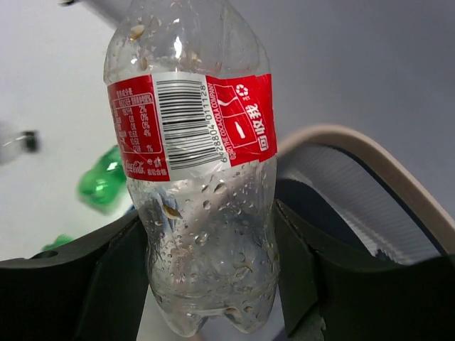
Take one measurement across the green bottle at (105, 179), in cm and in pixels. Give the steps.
Real span ~ 6.0 cm
Endpoints: (93, 167), (119, 193)
Span in the image = sqrt((119 - 93)**2 + (193 - 167)**2) = 37 px
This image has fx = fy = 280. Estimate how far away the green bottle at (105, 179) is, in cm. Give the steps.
Depth = focal length * real span / span in the image = 280 * 6.0 / 37 = 45.4 cm
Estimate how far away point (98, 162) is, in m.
0.47
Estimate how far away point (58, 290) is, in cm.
6.0
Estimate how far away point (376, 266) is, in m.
0.07
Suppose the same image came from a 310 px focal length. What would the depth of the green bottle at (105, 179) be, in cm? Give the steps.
Depth = focal length * real span / span in the image = 310 * 6.0 / 37 = 50.3 cm
